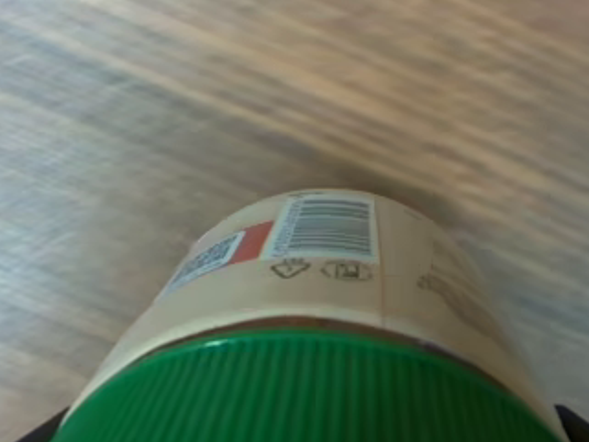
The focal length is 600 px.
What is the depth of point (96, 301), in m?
0.147
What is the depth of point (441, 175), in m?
0.130
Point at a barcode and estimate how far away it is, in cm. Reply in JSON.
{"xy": [325, 228], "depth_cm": 10.2}
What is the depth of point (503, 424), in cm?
6.4
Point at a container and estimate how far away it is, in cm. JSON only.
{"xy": [309, 419], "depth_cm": 5.8}
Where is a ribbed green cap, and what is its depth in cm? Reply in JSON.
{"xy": [281, 441], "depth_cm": 5.5}
